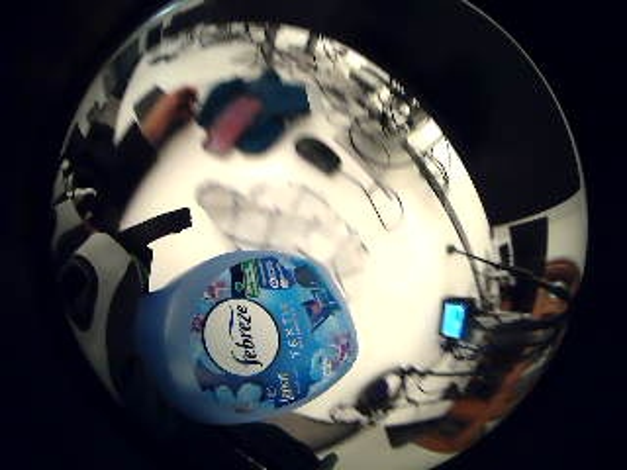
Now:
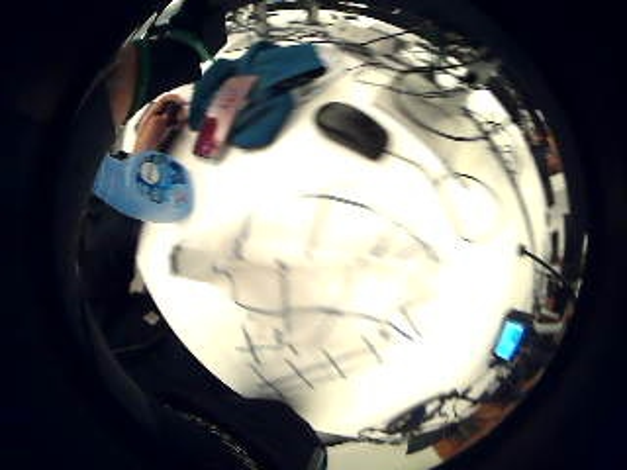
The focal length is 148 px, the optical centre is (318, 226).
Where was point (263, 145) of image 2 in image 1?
[257, 153]
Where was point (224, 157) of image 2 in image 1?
[228, 156]
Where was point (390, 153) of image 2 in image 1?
[339, 171]
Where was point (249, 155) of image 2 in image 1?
[246, 159]
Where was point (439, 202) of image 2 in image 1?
[370, 205]
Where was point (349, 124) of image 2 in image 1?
[315, 151]
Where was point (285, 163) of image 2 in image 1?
[270, 168]
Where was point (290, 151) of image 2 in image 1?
[275, 161]
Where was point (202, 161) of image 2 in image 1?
[207, 154]
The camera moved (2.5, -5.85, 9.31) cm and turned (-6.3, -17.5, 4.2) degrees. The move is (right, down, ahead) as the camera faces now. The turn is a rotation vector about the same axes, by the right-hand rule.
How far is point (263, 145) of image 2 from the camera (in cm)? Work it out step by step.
In image 1: (257, 153)
Lens distortion: too large to triangulate
Depth ≈ 17.8 cm
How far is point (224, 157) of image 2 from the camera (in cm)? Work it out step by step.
In image 1: (228, 156)
Lens distortion: too large to triangulate
Depth ≈ 18.2 cm
